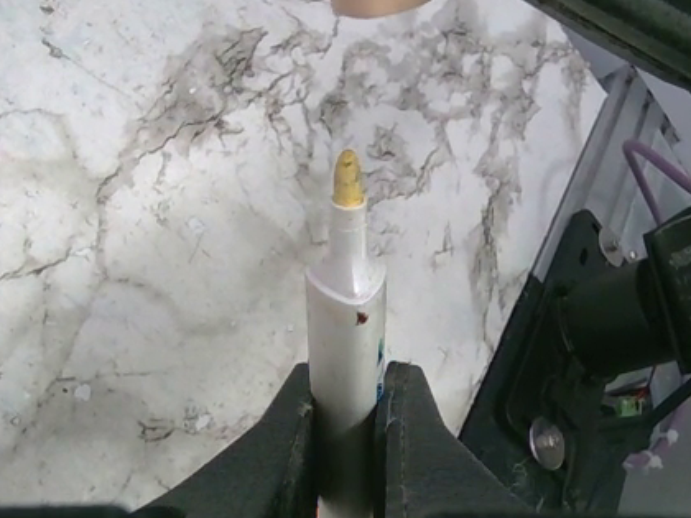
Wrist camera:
<question>Tell me the depth offset from the point at (658, 0) to the thin white marker pen near (346, 308). Report lengths in cm.</question>
<answer>2.5</answer>
<question>How far away from the viewer does the point at (639, 341) sit (cm)?</question>
<answer>38.8</answer>
<question>What's the range from the camera to the point at (619, 507) (cm)?</question>
<answer>41.9</answer>
<question>how far is the thin white marker pen near (346, 308) from the point at (245, 66) in real life
Report lengths in cm.</question>
<answer>25.6</answer>
